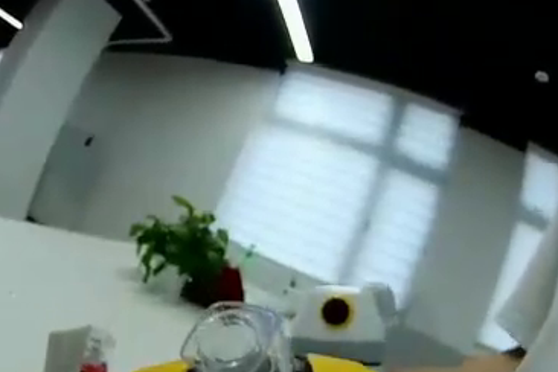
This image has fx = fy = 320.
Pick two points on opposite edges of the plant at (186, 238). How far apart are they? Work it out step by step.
Real size ≈ 37.3 cm
Edges: (134, 238), (227, 238)
Apparent size = 227 − 134 = 93 px
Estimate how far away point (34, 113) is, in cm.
241.6
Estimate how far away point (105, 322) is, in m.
0.702
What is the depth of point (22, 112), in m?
2.289
